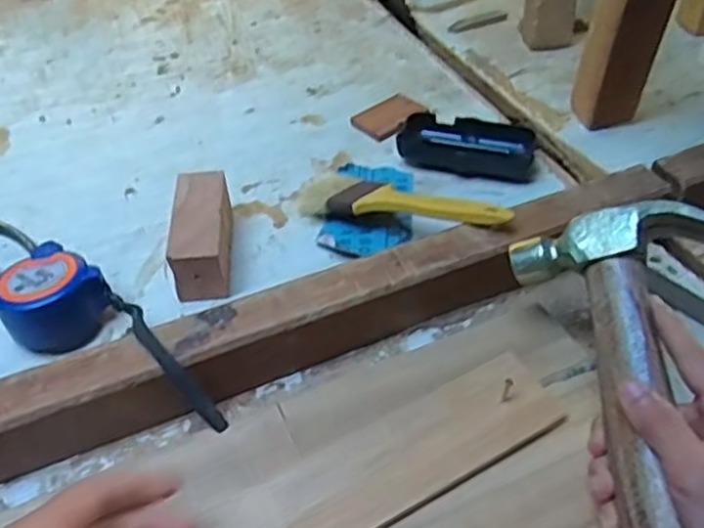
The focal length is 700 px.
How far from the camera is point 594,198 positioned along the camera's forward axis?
18.59 inches

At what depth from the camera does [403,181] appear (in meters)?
0.567

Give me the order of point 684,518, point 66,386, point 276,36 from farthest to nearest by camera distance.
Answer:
1. point 276,36
2. point 66,386
3. point 684,518

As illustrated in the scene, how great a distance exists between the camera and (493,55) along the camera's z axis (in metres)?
0.720

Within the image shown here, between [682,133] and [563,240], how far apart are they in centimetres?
28.8

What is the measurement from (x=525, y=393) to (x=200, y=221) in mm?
237

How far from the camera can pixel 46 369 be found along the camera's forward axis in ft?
1.246

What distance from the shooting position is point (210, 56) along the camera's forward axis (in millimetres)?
729

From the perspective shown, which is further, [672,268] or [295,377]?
[672,268]

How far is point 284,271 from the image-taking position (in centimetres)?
49.6

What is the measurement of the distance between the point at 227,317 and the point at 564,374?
0.198m

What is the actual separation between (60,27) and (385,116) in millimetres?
408

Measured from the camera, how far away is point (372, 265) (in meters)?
0.432

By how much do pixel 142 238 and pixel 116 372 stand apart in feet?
0.572

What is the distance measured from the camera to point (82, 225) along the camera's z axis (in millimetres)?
535

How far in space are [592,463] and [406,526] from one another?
9.8 cm

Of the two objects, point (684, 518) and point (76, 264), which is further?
point (76, 264)

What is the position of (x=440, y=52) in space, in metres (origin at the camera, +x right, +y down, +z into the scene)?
(0.093, -0.222, 0.728)

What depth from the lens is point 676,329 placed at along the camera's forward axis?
1.149 ft

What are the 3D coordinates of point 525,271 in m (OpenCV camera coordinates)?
(0.099, 0.004, 0.397)

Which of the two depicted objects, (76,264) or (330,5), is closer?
(76,264)

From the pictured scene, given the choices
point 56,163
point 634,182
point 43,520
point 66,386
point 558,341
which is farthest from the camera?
point 56,163

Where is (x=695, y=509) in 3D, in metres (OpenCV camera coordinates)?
(0.147, 0.105, 0.297)
